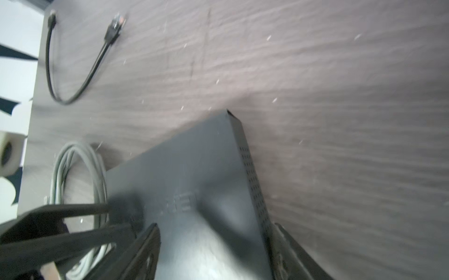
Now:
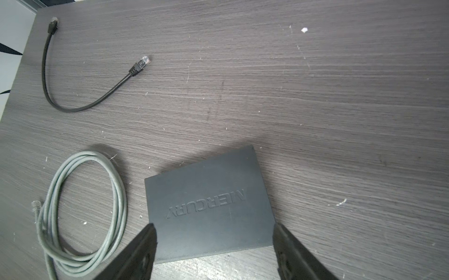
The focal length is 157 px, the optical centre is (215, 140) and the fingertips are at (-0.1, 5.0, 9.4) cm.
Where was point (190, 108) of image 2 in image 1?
[169, 66]
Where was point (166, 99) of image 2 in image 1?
[144, 63]
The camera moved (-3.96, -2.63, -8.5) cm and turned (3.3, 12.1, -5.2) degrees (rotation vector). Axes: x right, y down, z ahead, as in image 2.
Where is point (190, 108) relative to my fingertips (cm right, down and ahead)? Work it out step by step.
In image 1: (169, 66)
Lens distortion: small
Corrected for the turn = (169, 66) rotated by (-3.3, -12.1, 5.2) degrees = (139, 66)
Shift in x = 139 − 190 = -51 px
Pixels from centre = 139 − 215 = -76 px
Depth = (focal length × move right − pixels from centre × move ahead) / shift = (157 × (-3.96) − (-76) × (-8.5)) / (-51) = (-621.72 − 646) / (-51) = -1267.72 / (-51) = 24.9 cm
Right of the camera ≈ -4.0 cm
Down from the camera ≈ -4.8 cm
Offset = (right, down, depth) − fingertips = (-4.0, -4.8, 24.9) − (-0.1, 5.0, 9.4) = (-3.9, -9.8, 15.5) cm
Between the fingers? no
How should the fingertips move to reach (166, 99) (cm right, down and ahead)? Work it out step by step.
In image 1: (144, 63)
Lens distortion: small
Corrected for the turn = (144, 63) rotated by (-3.3, -12.1, 5.2) degrees = (110, 57)
Shift in x = 110 − 166 = -56 px
Pixels from centre = 110 − 215 = -105 px
Depth = (focal length × move right − pixels from centre × move ahead) / shift = (157 × (-3.96) − (-105) × (-8.5)) / (-56) = (-621.72 − 892.5) / (-56) = -1514.22 / (-56) = 27.0 cm
Right of the camera ≈ -8.3 cm
Down from the camera ≈ -6.6 cm
Offset = (right, down, depth) − fingertips = (-8.3, -6.6, 27.0) − (-0.1, 5.0, 9.4) = (-8.2, -11.6, 17.6) cm
Between the fingers? no
